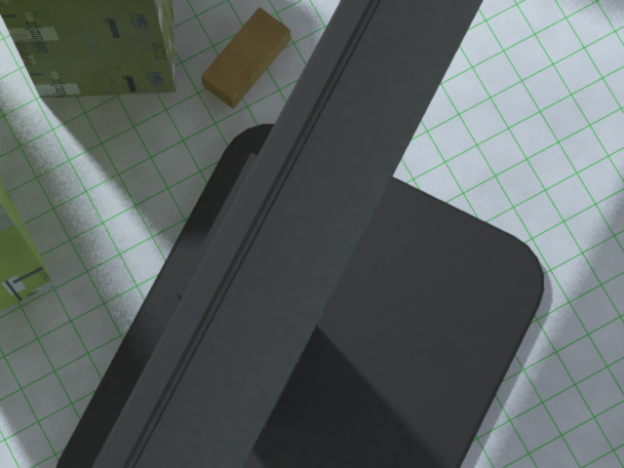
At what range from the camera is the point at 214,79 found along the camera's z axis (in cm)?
95.2

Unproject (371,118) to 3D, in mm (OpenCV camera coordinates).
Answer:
(20, -38, 639)

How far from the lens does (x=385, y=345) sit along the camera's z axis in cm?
92.9

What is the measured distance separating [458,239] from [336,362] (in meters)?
0.084

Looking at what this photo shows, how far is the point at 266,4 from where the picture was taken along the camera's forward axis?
38.50 inches

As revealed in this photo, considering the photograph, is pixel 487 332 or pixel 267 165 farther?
pixel 487 332

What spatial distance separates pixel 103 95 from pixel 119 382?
0.477 feet

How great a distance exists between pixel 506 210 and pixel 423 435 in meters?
0.120

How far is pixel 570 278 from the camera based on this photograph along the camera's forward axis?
0.946 m

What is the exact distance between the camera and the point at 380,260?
3.078 ft

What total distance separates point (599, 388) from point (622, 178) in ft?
0.343

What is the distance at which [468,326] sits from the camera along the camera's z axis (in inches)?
36.65

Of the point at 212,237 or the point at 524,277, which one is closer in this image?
the point at 212,237

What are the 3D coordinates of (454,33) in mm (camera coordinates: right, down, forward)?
(57, -80, 780)

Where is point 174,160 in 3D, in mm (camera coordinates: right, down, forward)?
(-68, -36, 960)

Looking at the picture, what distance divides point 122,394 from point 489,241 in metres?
0.190

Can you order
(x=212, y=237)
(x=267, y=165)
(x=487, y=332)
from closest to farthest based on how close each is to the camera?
(x=267, y=165), (x=212, y=237), (x=487, y=332)

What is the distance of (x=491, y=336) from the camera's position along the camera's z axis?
3.050 feet

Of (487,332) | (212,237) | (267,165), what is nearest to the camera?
(267,165)

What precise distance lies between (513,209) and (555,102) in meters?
0.058

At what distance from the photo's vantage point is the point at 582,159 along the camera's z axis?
959mm

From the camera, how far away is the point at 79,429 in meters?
0.921
